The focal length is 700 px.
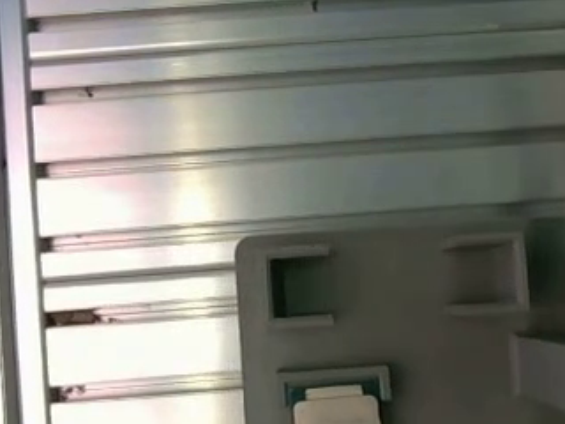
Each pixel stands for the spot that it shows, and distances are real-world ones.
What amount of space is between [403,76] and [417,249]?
3.74 inches

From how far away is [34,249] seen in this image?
1.231 feet

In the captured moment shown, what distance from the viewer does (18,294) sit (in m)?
0.373

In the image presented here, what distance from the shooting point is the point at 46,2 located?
1.277 feet

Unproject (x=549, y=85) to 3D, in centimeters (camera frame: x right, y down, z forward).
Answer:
(14.6, -6.9, 37.9)

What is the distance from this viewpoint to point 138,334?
370 millimetres

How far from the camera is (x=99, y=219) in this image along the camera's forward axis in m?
0.377

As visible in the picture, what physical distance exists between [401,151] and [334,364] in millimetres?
120

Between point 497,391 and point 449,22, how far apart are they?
0.201 meters

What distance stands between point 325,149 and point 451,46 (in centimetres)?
8.9

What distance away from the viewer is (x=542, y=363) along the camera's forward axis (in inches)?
12.50

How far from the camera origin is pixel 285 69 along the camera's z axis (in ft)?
1.259

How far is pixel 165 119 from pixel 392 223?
134mm

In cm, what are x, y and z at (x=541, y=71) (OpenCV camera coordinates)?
(14.2, -7.7, 38.1)

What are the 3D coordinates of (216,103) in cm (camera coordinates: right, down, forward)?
(-3.5, -5.8, 38.2)

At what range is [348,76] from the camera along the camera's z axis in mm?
383

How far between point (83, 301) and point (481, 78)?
0.804 ft

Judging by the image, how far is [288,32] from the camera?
1.266 ft
